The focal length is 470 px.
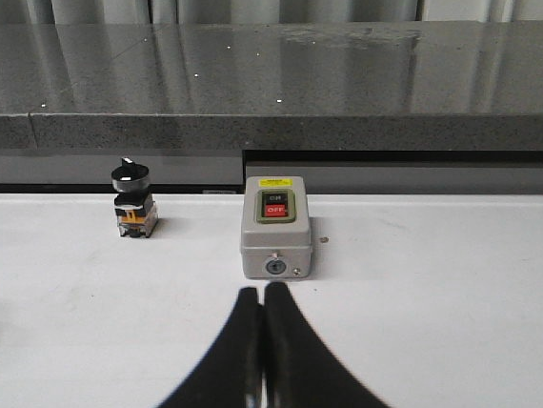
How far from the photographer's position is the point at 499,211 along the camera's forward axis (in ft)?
1.62

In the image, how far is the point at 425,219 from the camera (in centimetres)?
48.1

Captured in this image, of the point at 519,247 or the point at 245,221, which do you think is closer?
the point at 245,221

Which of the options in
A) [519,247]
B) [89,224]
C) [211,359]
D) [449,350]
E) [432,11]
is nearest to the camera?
[211,359]

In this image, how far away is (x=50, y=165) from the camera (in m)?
0.53

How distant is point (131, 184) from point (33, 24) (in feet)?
2.70

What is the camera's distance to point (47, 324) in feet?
1.16

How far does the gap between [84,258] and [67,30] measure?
708mm

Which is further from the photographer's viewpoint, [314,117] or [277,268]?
[314,117]

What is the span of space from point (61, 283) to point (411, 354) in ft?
0.93

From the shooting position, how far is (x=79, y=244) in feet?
1.46

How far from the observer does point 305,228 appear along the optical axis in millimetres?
377

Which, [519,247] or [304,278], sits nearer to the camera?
[304,278]

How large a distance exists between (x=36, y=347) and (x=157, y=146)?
235 mm

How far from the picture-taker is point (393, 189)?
52.9 cm

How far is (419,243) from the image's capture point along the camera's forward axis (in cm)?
44.3

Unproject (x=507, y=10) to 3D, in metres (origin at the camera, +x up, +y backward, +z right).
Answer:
(0.410, -1.005, 0.498)

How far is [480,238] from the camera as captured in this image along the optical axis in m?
0.45

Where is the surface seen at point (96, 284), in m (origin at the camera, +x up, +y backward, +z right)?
(-0.067, -0.394, -0.147)

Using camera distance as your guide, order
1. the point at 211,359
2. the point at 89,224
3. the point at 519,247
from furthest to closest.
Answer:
the point at 89,224 > the point at 519,247 > the point at 211,359

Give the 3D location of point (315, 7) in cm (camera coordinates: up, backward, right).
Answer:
(47.2, -112.5, 10.6)

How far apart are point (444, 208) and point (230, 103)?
0.840 ft

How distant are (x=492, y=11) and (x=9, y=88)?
959 millimetres
